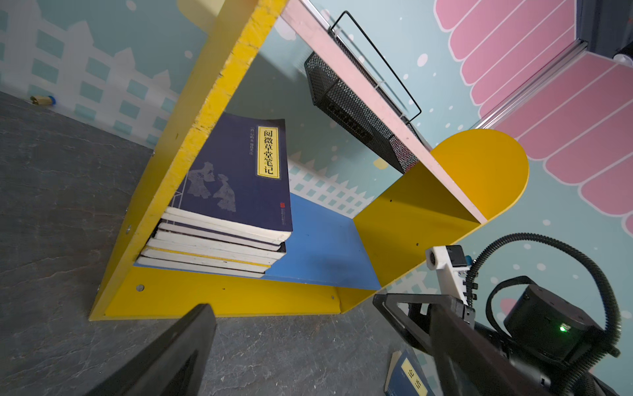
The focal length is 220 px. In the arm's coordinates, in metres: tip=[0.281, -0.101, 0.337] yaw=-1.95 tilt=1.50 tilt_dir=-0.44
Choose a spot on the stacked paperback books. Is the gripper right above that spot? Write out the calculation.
Stacked paperback books: at (236, 178)
Spot straight below the gripper: below the image
Error right in the image ≈ -0.051 m
Error up in the image ≈ 0.184 m
Image right, in the arm's axes = (cos(yaw), sin(yaw)) = (cos(-1.95), sin(-1.95)) = (-0.370, -0.929)
Image up, in the arm's axes = (-sin(yaw), cos(yaw)) = (0.929, -0.370)
Move = error right * image right + error up * image up = -0.051 * (-0.370, -0.929) + 0.184 * (0.929, -0.370) = (0.190, -0.021) m
Target = tip + move = (0.281, -0.101) + (0.190, -0.021) = (0.471, -0.122) m
Length of the move = sqrt(0.190^2 + (-0.021)^2) = 0.191 m
Lined up (within 0.02 m)? 0.191 >= 0.02, so no
